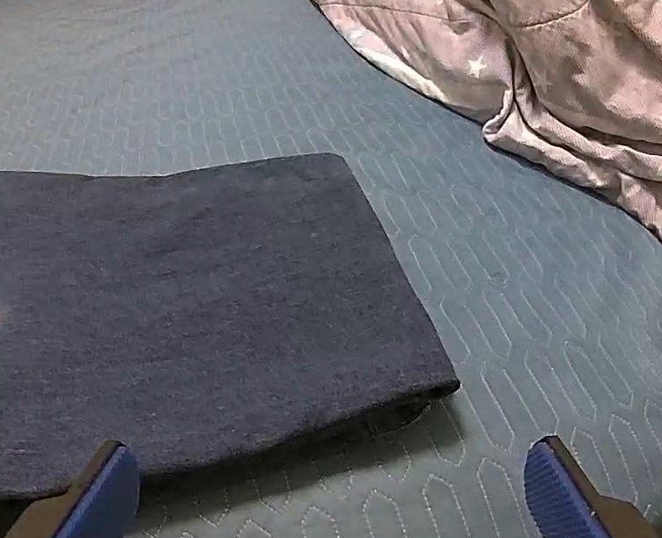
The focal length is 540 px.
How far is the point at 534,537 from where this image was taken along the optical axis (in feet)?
0.88

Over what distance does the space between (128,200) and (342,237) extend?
0.18 metres

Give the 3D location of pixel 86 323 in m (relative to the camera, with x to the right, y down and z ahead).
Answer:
(-0.164, 0.035, 0.336)

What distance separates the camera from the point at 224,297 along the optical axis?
14.32 inches

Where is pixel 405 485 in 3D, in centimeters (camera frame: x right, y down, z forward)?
(4.2, 12.0, 28.3)

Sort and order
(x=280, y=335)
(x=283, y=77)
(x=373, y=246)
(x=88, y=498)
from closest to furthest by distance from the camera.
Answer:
(x=88, y=498), (x=280, y=335), (x=373, y=246), (x=283, y=77)

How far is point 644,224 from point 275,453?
427mm

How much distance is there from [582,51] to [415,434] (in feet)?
1.34

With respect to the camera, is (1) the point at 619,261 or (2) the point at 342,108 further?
(2) the point at 342,108

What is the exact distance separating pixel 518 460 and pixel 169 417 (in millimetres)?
207

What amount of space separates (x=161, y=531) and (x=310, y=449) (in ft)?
0.32

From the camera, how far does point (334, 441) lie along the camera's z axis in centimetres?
30.3

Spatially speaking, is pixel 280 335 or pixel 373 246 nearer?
pixel 280 335

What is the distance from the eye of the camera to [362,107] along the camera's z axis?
2.078ft

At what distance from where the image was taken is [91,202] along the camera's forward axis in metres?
0.42

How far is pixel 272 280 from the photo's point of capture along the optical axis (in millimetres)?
375

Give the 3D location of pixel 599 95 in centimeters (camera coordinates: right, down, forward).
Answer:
(26.8, -17.8, 47.7)

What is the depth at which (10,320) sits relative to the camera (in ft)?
1.07

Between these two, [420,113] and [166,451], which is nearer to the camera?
[166,451]

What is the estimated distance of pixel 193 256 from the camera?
0.39 meters

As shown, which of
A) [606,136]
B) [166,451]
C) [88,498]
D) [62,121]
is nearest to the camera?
[88,498]

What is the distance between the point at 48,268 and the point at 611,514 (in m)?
0.39

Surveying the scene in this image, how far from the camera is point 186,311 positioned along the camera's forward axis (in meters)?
0.35
